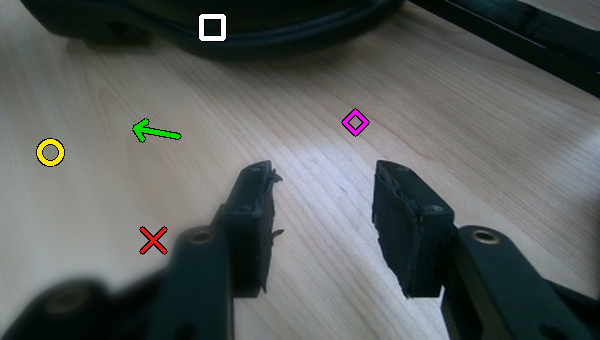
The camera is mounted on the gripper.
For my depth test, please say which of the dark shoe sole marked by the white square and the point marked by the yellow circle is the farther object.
the point marked by the yellow circle

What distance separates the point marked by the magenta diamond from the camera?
18.9 centimetres

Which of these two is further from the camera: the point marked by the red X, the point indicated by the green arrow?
the point indicated by the green arrow

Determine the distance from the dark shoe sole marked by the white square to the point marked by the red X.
12.4 centimetres

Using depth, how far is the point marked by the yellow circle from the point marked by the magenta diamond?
21.4 centimetres

